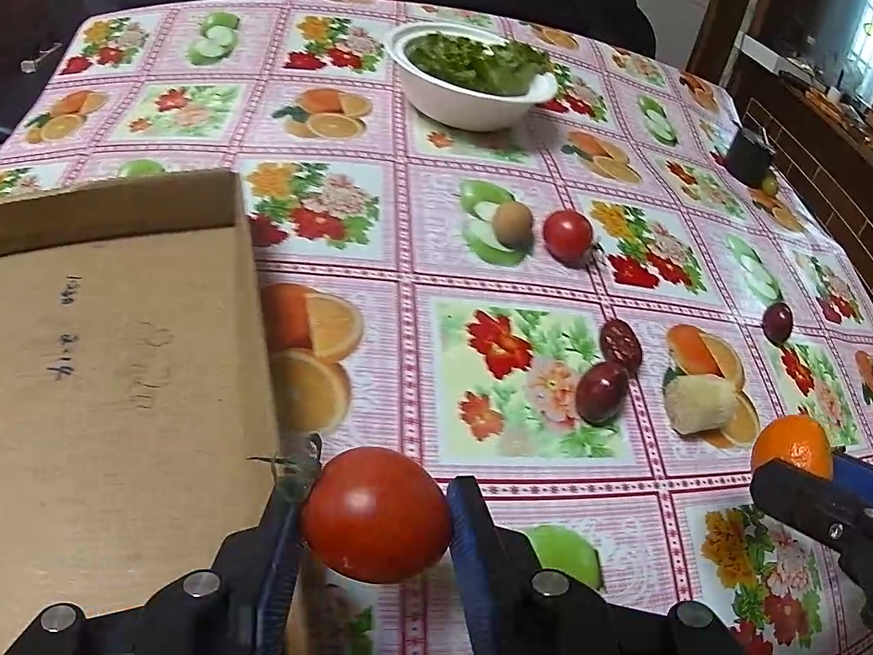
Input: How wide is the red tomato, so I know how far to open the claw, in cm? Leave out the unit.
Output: 3.3
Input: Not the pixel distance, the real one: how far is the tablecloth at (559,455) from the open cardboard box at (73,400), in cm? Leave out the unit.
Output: 22.0
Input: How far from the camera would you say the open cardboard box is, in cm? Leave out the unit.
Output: 19.0
